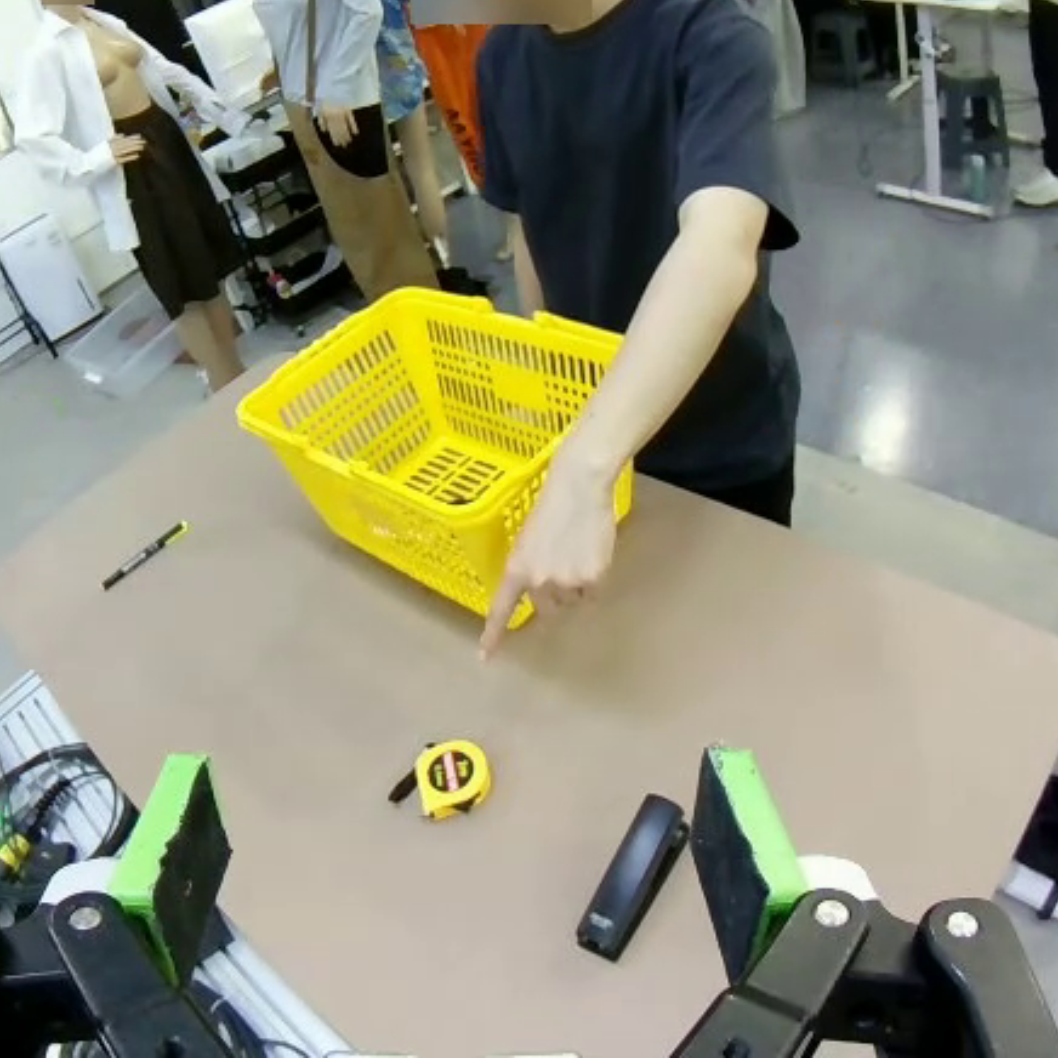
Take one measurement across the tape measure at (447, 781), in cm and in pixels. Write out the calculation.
Actual size ≈ 6.6 cm
Opposite edges: (424, 811), (474, 748)
Apparent size = sqrt((474 - 424)^2 + (811 - 748)^2) = 80 px
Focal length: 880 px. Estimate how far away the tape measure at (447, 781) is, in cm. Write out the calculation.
Distance = focal length * actual size / apparent size = 880 * 6.6 / 80 = 72.6 cm
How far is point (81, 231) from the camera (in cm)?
420.2
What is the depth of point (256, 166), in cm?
309.9
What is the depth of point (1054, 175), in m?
2.712
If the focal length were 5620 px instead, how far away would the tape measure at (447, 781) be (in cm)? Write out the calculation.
Distance = focal length * actual size / apparent size = 5620 * 6.6 / 80 = 463.6 cm
